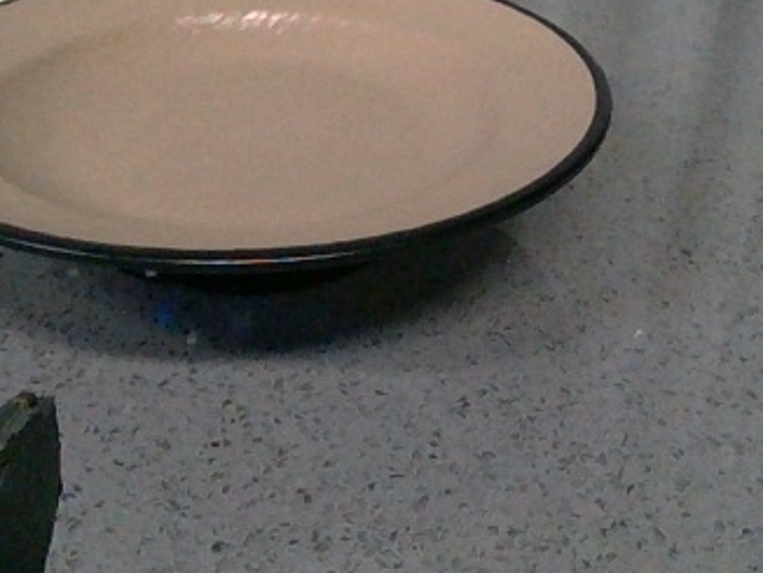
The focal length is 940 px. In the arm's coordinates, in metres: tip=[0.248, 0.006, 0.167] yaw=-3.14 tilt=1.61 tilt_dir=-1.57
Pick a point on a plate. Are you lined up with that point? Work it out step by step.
Plate: pixel (235, 111)
Going straight down, the gripper lands: below the image
Error right in the image ≈ -0.048 m
Error up in the image ≈ 0.226 m
Image right, in the arm's axes = (cos(yaw), sin(yaw)) = (cos(-3.14), sin(-3.14)) = (-1.000, -0.002)
Image up, in the arm's axes = (-sin(yaw), cos(yaw)) = (0.002, -1.000)
Move = error right × image right + error up × image up = -0.048 × (-1.000, -0.002) + 0.226 × (0.002, -1.000) = (0.048, -0.226) m
Target = tip + move = (0.248, 0.006) + (0.048, -0.226) = (0.296, -0.220) m
Distance to move = √(0.048² + (-0.226)²) = 0.231 m
Lined up (within 0.02 m)? 0.231 ≥ 0.02, so no
